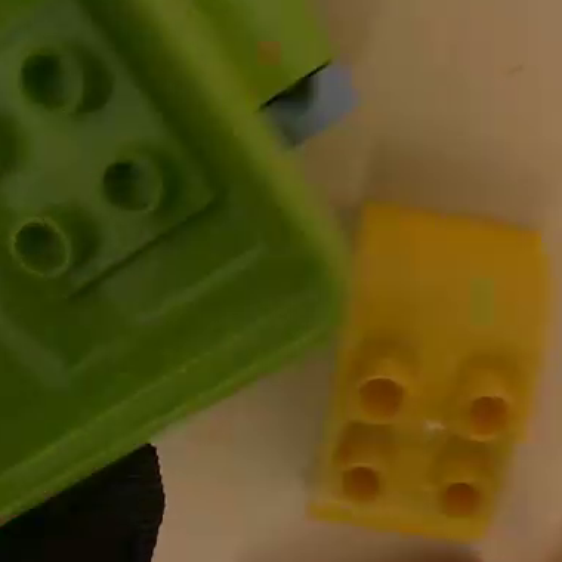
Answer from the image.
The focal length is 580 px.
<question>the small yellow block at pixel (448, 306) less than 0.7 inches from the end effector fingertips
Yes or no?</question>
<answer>no</answer>
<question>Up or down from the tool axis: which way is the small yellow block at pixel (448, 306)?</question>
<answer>up</answer>
